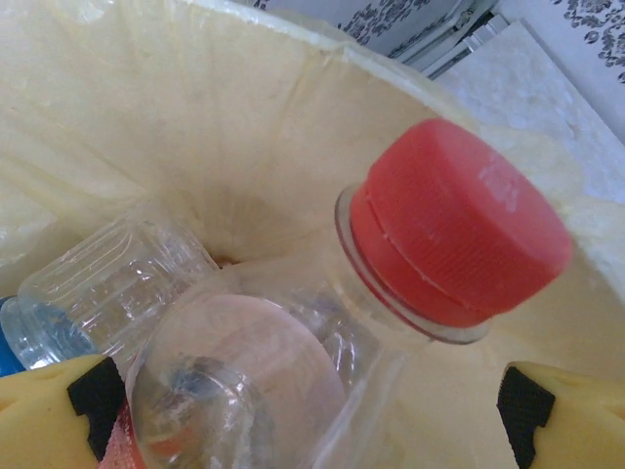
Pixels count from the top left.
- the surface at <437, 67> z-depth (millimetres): 445
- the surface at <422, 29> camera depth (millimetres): 472
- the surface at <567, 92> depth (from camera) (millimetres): 464
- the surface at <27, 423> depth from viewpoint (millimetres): 64
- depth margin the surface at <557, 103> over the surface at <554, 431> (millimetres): 387
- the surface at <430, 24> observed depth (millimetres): 475
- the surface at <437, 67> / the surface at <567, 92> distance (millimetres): 169
